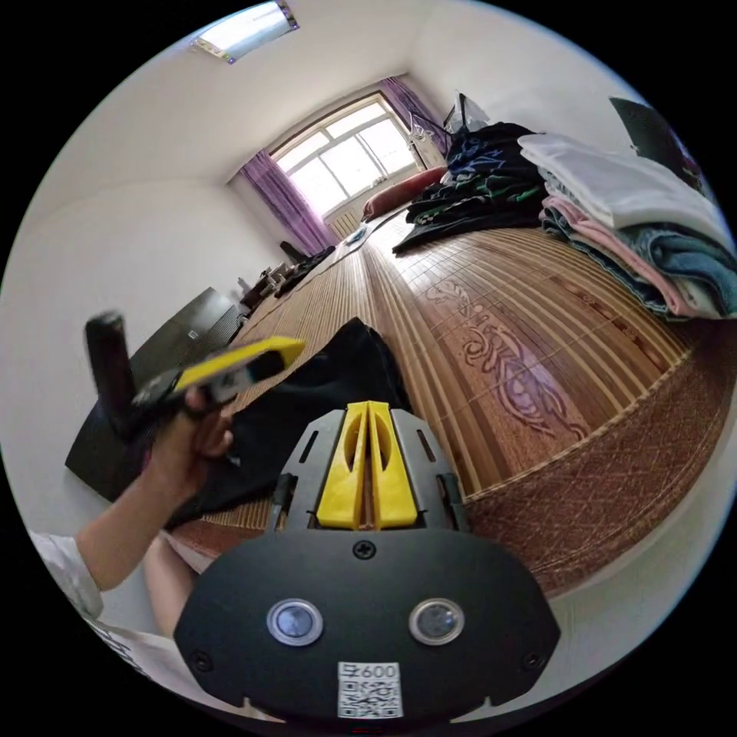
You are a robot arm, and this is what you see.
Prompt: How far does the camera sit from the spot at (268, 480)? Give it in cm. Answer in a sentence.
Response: The camera is separated from the spot at (268, 480) by 32 centimetres.

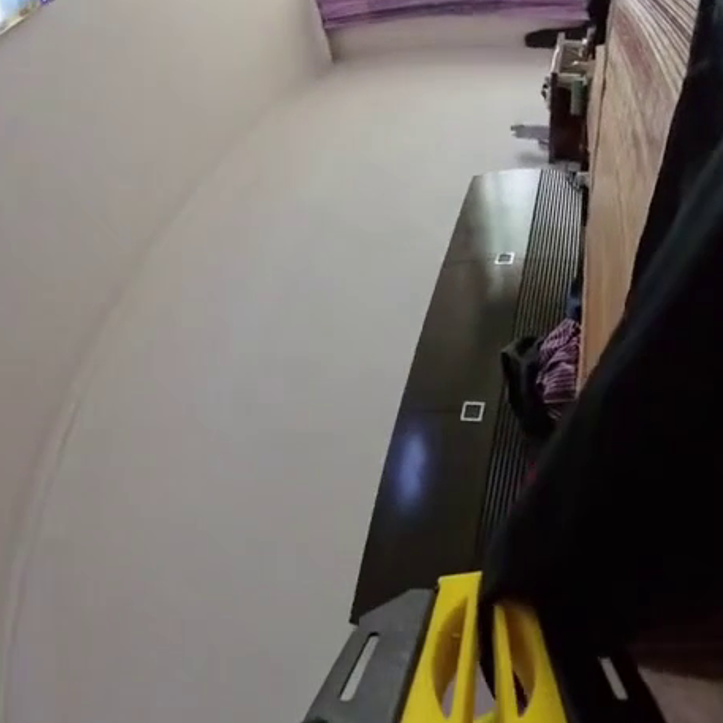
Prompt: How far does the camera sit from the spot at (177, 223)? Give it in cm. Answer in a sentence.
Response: The camera is separated from the spot at (177, 223) by 302 centimetres.

